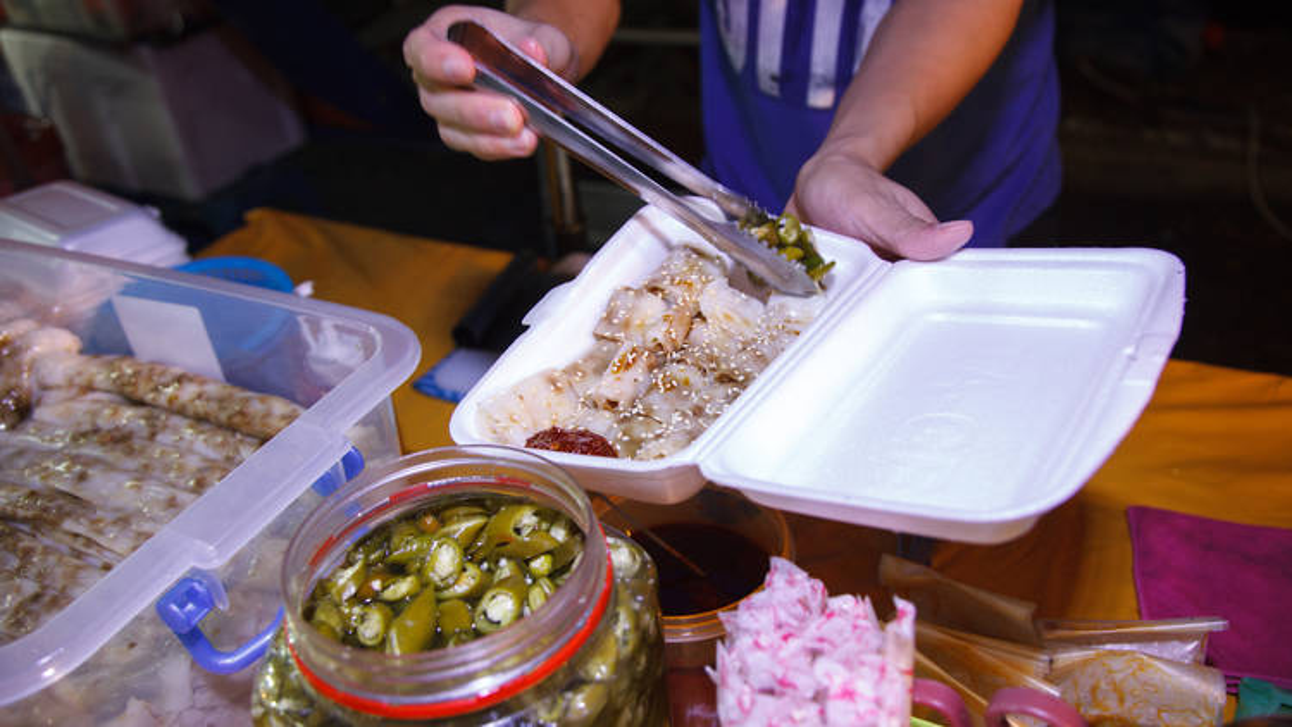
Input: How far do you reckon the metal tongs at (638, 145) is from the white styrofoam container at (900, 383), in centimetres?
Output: 16.9 cm.
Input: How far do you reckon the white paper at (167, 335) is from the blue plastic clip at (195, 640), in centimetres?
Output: 24.0 cm.
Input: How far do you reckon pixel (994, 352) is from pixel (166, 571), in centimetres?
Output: 33.4 cm.
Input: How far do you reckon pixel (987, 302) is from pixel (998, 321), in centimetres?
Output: 1.2 cm.
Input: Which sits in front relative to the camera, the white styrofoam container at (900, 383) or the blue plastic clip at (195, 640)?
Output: The blue plastic clip.
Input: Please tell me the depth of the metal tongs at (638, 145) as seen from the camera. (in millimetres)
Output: 520 mm.
